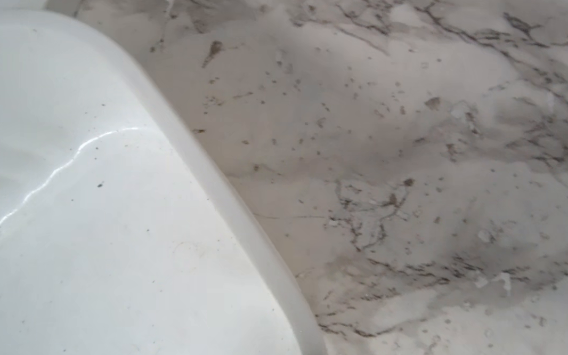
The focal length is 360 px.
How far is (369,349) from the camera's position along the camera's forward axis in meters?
0.152

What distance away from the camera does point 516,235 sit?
0.150 m

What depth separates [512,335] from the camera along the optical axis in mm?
147

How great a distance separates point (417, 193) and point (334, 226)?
39mm

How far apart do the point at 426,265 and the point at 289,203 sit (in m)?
0.065

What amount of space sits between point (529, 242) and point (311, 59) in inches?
4.87

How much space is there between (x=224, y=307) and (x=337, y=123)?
88 millimetres

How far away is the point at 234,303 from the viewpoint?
0.146m

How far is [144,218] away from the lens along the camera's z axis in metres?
0.154

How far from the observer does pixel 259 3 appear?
0.172m

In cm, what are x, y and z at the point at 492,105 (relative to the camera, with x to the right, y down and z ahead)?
(9.5, -3.0, 15.6)

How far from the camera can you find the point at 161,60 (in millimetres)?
174

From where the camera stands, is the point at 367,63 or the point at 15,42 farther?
the point at 367,63

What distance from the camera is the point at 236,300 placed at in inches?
5.75

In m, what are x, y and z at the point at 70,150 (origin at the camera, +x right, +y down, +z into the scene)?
(-0.089, -0.011, 0.158)

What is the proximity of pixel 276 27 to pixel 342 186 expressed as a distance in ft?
0.249

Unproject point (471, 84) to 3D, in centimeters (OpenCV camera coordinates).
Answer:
(8.6, -3.9, 15.8)

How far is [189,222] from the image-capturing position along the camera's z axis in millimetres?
151

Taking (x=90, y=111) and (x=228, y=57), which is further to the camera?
(x=228, y=57)

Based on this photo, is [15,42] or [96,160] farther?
[96,160]

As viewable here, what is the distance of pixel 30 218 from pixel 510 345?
0.212 m
